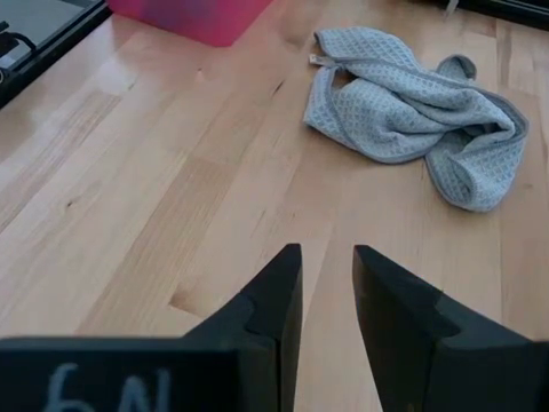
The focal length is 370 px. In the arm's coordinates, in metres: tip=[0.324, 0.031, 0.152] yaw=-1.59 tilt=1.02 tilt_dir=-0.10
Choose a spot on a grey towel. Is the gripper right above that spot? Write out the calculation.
Grey towel: at (408, 112)
Where the gripper would land: (272, 390)
Offset right in the picture ≈ 0.122 m
Offset up in the picture ≈ 0.237 m
Picture right, in the arm's axes = (cos(yaw), sin(yaw)) = (cos(-1.59), sin(-1.59)) = (-0.019, -1.000)
Picture up, in the arm's axes = (-sin(yaw), cos(yaw)) = (1.000, -0.019)
Move = offset right × picture right + offset up × picture up = 0.122 × (-0.019, -1.000) + 0.237 × (1.000, -0.019) = (0.235, -0.127) m
New position = tip + move = (0.324, 0.031) + (0.235, -0.127) = (0.559, -0.096) m
Distance to move = √(0.235² + (-0.127)²) = 0.267 m
Lined up (within 0.02 m)? 0.267 ≥ 0.02, so no
